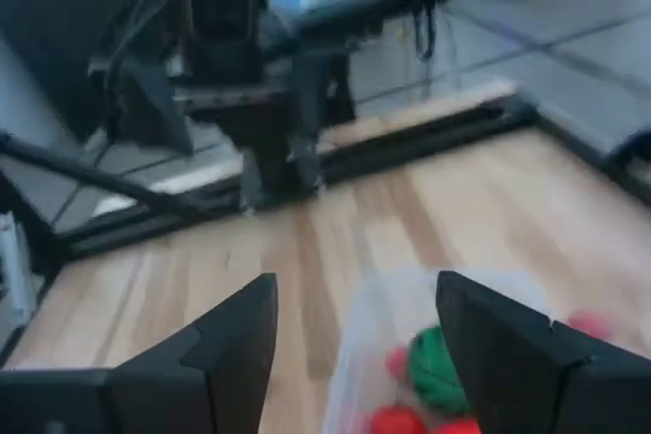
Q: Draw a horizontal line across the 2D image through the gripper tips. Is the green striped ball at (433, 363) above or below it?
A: below
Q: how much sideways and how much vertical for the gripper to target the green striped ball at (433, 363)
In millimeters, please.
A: right 64 mm and down 126 mm
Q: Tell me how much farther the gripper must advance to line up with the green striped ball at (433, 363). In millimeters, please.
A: 114 mm
